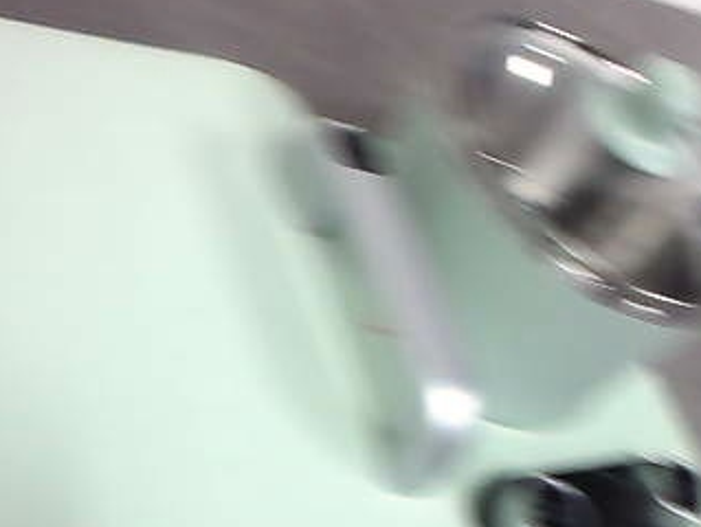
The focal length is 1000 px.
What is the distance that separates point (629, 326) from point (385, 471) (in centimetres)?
11.6

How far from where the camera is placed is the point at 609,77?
43.5 centimetres

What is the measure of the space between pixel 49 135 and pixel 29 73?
0.029m

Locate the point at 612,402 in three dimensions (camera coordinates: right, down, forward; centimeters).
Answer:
(12.1, 6.4, 45.2)

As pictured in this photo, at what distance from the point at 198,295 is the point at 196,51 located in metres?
0.262

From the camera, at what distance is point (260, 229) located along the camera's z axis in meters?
0.363

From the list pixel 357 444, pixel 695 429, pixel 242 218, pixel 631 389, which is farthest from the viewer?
pixel 695 429

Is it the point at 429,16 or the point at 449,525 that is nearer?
the point at 449,525

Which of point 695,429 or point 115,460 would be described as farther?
point 695,429

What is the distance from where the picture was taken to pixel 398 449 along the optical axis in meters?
0.312

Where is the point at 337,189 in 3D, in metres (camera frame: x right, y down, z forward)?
(-0.004, -0.025, 0.346)

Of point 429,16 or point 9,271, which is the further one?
point 429,16

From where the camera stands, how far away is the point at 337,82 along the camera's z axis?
609 mm

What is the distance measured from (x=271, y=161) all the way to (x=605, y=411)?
7.44 inches

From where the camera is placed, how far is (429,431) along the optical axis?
302mm

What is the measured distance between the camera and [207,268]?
33.9 cm

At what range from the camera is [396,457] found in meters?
0.313

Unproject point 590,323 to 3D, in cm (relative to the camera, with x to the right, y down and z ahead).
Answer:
(8.9, 2.2, 36.7)

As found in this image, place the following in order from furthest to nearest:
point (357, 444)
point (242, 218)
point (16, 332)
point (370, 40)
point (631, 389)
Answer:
point (370, 40)
point (631, 389)
point (242, 218)
point (357, 444)
point (16, 332)

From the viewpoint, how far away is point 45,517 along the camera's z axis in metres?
0.255

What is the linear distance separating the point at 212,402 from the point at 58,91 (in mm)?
130

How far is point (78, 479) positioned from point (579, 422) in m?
0.240

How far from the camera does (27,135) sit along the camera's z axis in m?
0.340
